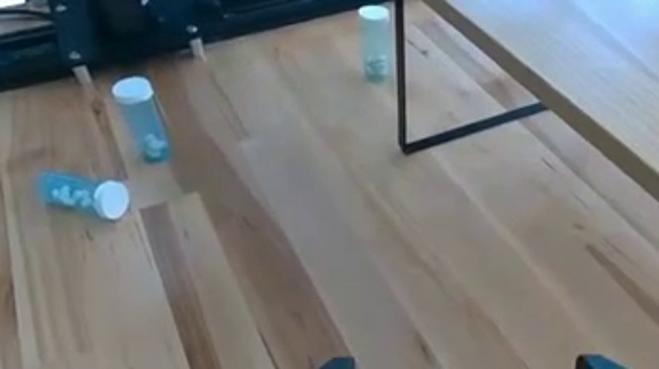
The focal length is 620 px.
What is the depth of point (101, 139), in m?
0.507
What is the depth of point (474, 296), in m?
0.396
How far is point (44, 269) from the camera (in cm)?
40.9
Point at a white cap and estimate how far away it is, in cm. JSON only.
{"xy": [112, 199], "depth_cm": 43.7}
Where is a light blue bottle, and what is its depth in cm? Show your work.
Position in the image: (133, 87)
Edge pixels: (128, 79), (155, 161)
Size in the image = sqrt((155 - 128)^2 + (161 - 79)^2) = 86 px
Physical size ≈ 6.4 cm
Depth = focal length * physical size / size in the image = 620 * 6.4 / 86 = 46.1 cm
